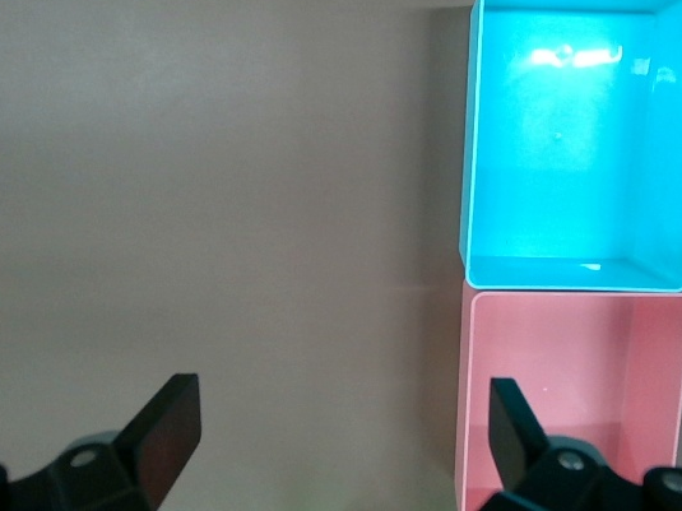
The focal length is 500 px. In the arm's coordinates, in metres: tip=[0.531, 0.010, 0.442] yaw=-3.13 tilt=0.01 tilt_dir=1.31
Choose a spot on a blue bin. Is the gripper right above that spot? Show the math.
Blue bin: at (471, 130)
Spot straight below the gripper: (370, 211)
Offset right in the picture ≈ 0.109 m
Offset up in the picture ≈ 0.094 m
Picture right, in the arm's axes = (cos(yaw), sin(yaw)) = (cos(-3.13), sin(-3.13)) = (-1.000, -0.012)
Picture up, in the arm's axes = (-sin(yaw), cos(yaw)) = (0.012, -1.000)
Move = offset right × picture right + offset up × picture up = 0.109 × (-1.000, -0.012) + 0.094 × (0.012, -1.000) = (-0.108, -0.095) m
Target = tip + move = (0.531, 0.010) + (-0.108, -0.095) = (0.423, -0.085) m
Distance to move = √((-0.108)² + (-0.095)²) = 0.144 m
Lined up (within 0.02 m)? 0.144 ≥ 0.02, so no
